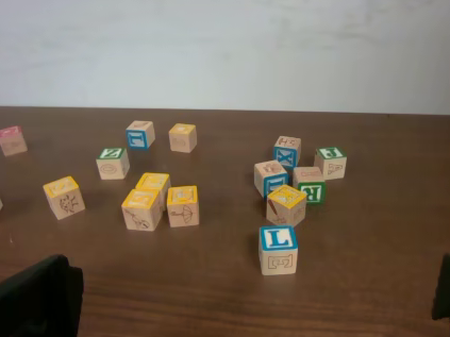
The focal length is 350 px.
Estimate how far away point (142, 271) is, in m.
0.313
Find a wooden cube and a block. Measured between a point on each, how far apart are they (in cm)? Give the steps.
Wooden cube: pixel (64, 194), depth ~ 37.3 cm
Block: pixel (279, 248), depth ~ 29.4 cm
Gap across the image ~ 22.7 cm
Depth gap = 37.3 - 29.4 = 7.9 cm
Straight-line distance = sqrt(gap across the image**2 + depth gap**2) = sqrt(22.7**2 + 7.9**2) = 24.0 cm
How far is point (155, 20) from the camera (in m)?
0.578
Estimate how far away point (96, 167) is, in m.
0.471
